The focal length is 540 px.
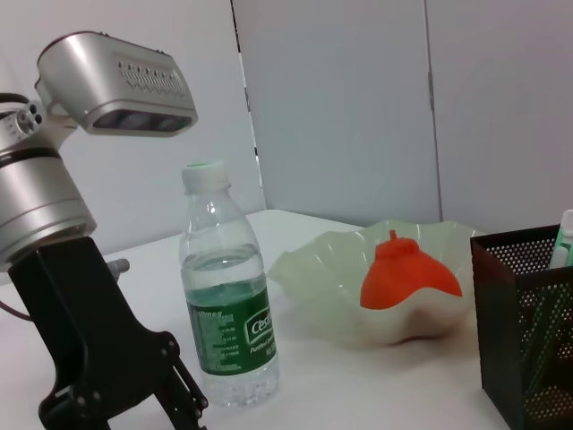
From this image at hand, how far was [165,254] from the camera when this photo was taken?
831 mm

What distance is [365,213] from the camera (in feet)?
2.688

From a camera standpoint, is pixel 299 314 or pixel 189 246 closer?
pixel 189 246

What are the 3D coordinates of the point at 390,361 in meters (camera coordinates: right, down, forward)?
(0.078, 0.115, 0.433)

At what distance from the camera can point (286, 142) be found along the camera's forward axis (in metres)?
0.925

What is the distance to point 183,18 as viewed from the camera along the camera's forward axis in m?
0.890

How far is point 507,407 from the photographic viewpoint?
13.36 inches

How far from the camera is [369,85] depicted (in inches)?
29.04

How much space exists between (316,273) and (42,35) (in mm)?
543

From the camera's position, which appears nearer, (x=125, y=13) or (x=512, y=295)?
(x=512, y=295)

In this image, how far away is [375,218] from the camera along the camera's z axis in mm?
803

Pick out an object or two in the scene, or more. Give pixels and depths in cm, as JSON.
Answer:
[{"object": "fruit plate", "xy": [304, 270], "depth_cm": 56.0}, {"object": "bottle", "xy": [225, 296], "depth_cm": 37.9}]

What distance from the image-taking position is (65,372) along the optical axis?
0.908ft

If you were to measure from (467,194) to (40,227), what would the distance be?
0.508m

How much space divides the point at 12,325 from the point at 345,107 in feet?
1.687

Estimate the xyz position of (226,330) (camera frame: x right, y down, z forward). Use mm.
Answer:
(-46, 80, 380)

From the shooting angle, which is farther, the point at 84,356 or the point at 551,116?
the point at 551,116

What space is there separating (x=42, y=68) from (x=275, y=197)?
730 mm
